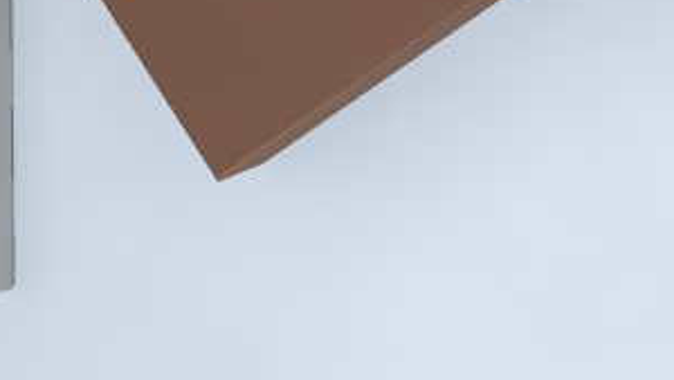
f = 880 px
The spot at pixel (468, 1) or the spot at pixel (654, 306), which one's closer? The spot at pixel (468, 1)
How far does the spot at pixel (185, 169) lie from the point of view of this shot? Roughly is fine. About 0.21m
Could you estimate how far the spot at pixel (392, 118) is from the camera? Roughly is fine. About 0.19m
